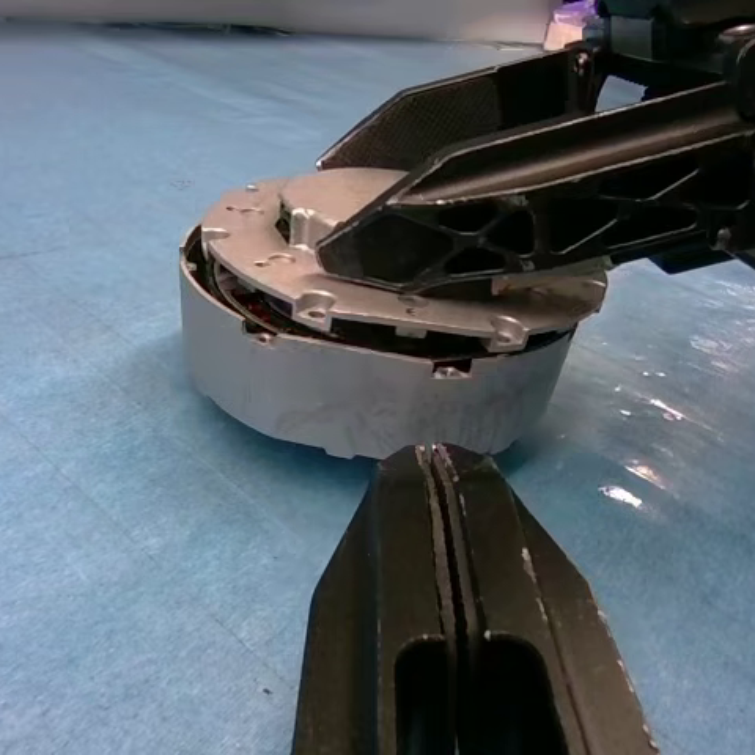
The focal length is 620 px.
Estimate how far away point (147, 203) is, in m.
0.257
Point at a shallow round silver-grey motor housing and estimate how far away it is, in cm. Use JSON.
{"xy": [345, 368], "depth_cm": 11.6}
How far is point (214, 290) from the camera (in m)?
0.128
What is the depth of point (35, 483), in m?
0.123
